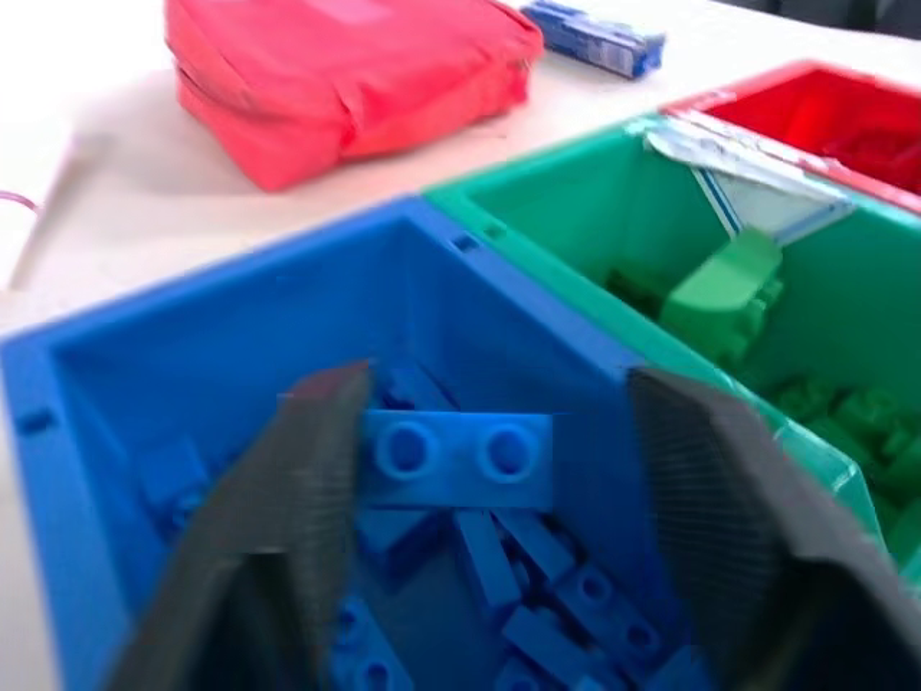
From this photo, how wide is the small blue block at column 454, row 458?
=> Just about 0.6 inches.
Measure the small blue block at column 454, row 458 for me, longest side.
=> I'd say 1.3 inches.
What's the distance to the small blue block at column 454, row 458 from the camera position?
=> Approximately 3.8 inches.
